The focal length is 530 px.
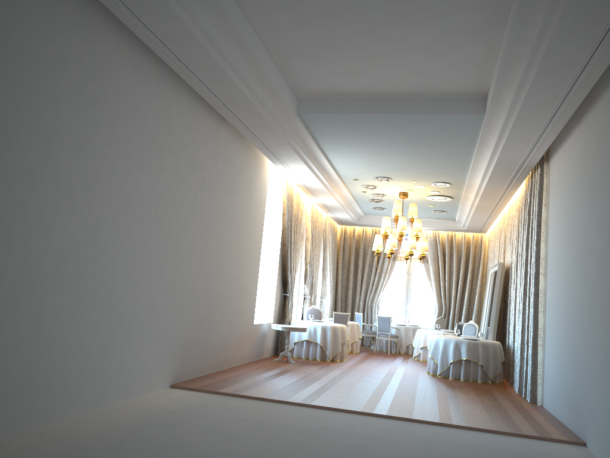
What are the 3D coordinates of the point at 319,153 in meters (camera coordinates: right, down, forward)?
(0.29, -1.51, 10.55)

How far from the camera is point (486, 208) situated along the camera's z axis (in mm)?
13410

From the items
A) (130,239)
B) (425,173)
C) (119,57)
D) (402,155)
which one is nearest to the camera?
(119,57)

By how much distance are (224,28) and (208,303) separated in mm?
4440

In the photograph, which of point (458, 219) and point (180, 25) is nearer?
point (180, 25)

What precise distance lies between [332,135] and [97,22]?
4844 mm

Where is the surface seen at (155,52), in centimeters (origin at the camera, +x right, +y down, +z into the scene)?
(-174, -206, 616)

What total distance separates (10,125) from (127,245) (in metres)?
2.13

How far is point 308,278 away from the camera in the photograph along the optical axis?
584 inches

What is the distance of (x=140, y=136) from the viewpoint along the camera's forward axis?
637 cm

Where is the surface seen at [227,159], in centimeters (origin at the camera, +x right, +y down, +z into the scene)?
(-132, -119, 905)

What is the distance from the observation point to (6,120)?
4.40 m

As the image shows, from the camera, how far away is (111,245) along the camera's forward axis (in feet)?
19.4

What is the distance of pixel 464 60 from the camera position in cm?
674

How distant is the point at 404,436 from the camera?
19.3ft

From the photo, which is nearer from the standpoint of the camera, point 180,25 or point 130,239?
point 180,25

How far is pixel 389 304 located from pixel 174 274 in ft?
60.4

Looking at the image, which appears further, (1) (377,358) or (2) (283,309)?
(1) (377,358)

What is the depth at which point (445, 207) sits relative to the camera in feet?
49.7

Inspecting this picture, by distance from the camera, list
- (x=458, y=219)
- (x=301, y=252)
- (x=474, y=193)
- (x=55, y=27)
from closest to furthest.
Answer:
(x=55, y=27) < (x=474, y=193) < (x=301, y=252) < (x=458, y=219)

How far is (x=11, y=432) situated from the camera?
464cm

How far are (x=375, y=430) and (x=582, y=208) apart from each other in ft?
13.0

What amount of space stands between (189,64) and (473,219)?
1081 cm
